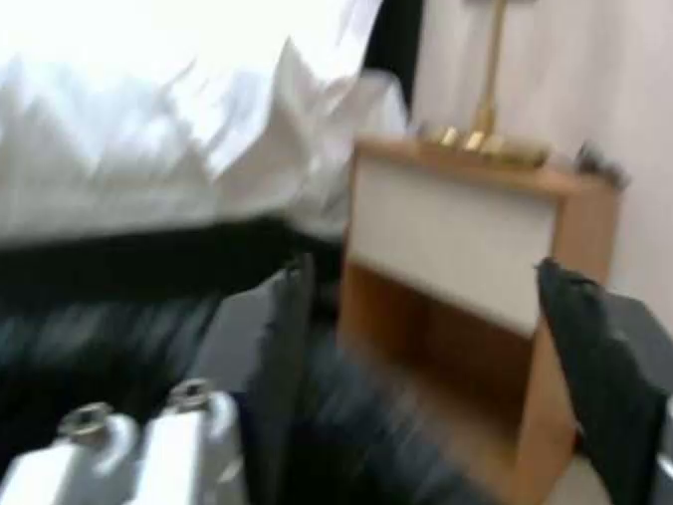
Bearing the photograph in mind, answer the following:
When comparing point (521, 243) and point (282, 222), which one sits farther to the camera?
point (282, 222)

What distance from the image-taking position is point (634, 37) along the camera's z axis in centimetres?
84.6

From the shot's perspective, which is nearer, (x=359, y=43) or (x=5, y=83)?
(x=5, y=83)

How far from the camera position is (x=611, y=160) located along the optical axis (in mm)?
882

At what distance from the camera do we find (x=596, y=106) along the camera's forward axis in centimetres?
89.7

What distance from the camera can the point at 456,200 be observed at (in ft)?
2.415

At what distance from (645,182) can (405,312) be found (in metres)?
0.509

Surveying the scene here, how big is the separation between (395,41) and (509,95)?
10.94 inches

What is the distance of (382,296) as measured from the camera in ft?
3.254

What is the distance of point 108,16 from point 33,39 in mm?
95

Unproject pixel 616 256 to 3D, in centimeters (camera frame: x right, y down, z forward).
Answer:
(54.3, 0.5, 88.1)

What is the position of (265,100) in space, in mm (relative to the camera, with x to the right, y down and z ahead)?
(-92, -150, 667)

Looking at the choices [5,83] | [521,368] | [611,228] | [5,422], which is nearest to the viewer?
[5,422]

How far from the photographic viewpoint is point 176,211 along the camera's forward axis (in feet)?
2.279

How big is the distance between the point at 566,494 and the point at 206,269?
0.715m

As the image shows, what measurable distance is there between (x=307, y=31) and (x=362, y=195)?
0.278 metres

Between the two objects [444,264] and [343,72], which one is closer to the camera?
[444,264]

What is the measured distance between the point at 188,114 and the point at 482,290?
45.4 centimetres

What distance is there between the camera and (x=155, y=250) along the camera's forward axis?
74.3 centimetres

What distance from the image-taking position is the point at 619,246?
2.876 feet

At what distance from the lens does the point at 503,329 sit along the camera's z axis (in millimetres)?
1015

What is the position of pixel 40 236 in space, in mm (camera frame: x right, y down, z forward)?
(-346, -12, 613)

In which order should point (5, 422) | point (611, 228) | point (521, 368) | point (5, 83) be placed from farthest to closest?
point (521, 368)
point (611, 228)
point (5, 83)
point (5, 422)
